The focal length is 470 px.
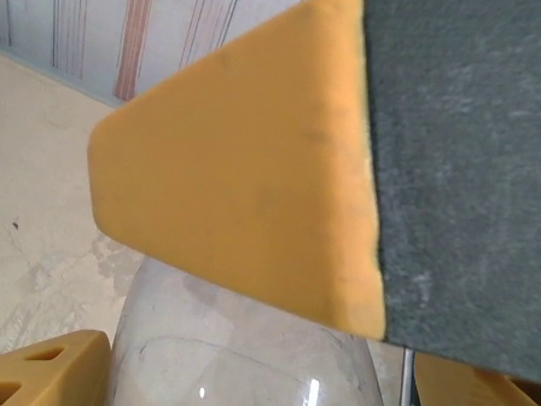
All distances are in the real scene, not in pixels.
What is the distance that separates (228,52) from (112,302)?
468 mm

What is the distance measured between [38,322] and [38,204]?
135 millimetres

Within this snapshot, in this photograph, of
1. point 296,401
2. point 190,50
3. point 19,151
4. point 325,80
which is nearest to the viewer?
point 325,80

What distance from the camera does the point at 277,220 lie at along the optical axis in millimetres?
48

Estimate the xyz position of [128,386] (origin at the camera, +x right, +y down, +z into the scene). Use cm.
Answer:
(-2.2, 2.8, 7.3)

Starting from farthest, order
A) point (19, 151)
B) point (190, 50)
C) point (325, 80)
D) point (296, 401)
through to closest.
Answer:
point (190, 50) > point (19, 151) > point (296, 401) > point (325, 80)

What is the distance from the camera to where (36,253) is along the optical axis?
0.476m

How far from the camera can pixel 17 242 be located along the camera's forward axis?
18.71 inches

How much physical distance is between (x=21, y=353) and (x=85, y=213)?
1.547 feet

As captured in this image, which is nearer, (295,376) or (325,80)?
(325,80)

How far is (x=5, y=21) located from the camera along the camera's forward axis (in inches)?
26.03

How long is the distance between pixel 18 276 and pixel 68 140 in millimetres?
188

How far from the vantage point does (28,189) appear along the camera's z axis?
514 mm

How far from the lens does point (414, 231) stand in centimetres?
4.6

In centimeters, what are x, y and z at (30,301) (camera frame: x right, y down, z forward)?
(-22.9, 9.4, 44.7)

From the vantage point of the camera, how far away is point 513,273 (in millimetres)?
48

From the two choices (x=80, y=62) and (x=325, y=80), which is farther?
(x=80, y=62)

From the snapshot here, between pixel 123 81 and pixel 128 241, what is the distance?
0.681m

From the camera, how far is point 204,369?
0.070m

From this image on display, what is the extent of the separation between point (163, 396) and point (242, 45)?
51 millimetres

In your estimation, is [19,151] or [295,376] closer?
[295,376]

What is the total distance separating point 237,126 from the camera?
0.050 m

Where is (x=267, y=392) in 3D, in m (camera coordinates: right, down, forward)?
(-0.001, 0.028, 0.070)
